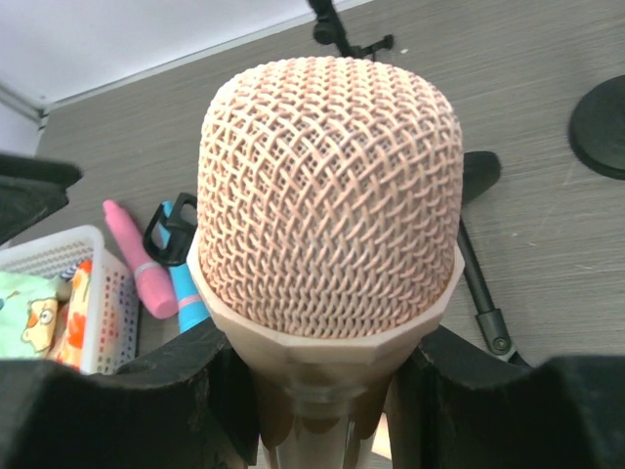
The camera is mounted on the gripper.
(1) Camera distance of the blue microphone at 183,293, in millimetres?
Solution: Looks like 507 millimetres.
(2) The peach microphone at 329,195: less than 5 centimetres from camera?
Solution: no
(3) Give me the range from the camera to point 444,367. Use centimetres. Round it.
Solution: I'd estimate 7 centimetres.
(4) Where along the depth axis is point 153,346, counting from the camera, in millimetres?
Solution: The camera is 544 millimetres from point 153,346.
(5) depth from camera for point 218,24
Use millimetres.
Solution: Estimated at 682 millimetres.
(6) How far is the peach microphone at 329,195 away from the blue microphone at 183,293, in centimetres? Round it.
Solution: The distance is about 48 centimetres.
